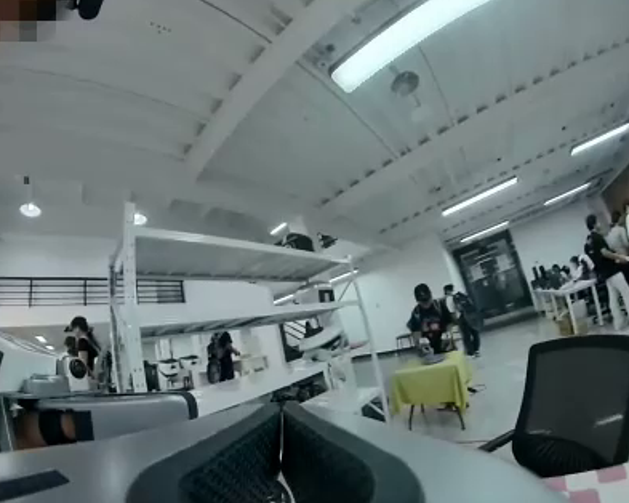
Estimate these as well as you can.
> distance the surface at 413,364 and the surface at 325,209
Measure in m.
2.28 meters
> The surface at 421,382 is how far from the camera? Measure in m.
2.02 meters
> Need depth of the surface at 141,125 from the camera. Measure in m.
1.46 meters
